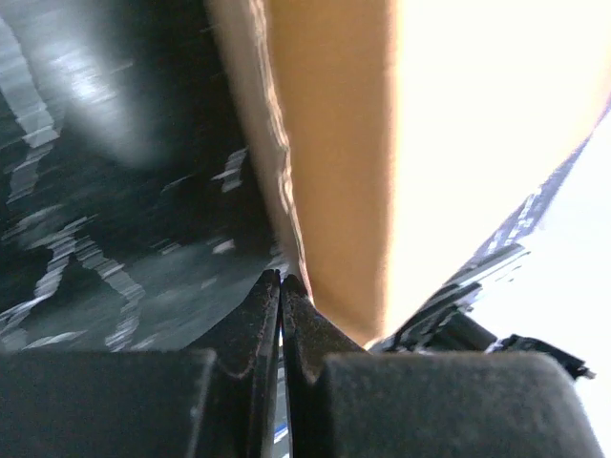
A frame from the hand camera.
In this image, the depth of the surface at [250, 42] is roughly 11 centimeters.
The z-distance from the camera to the surface at [608, 240] is 61 centimeters.
Depth comparison of the surface at [457, 285] and the surface at [43, 173]: the farther is the surface at [457, 285].
Of the surface at [563, 285] and the surface at [181, 272], the one sitting further away is the surface at [563, 285].
distance from the surface at [181, 272] to the surface at [250, 42] is roughly 9 centimeters
Straight-line distance, the surface at [608, 240] to the surface at [457, 285]: 28 centimeters.
